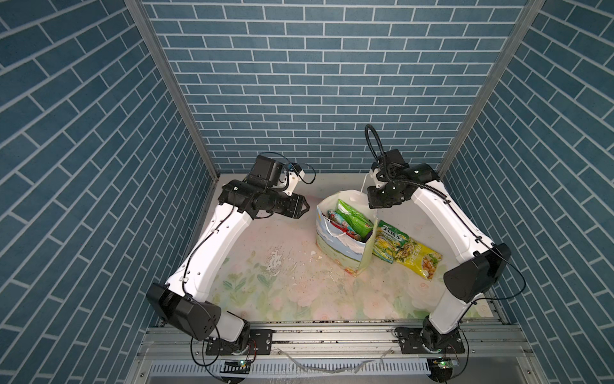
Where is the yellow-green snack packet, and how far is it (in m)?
(412, 254), 0.913 m
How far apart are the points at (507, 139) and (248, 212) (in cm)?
91.5
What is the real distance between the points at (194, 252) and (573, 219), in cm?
91.5
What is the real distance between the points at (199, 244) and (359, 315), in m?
0.609
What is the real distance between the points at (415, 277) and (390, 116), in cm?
66.3
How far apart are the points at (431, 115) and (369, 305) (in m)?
0.815
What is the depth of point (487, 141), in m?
0.935
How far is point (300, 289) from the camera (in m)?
0.864
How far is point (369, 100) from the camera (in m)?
0.958
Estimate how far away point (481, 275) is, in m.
0.446
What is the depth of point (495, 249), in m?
0.458
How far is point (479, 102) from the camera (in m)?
0.943
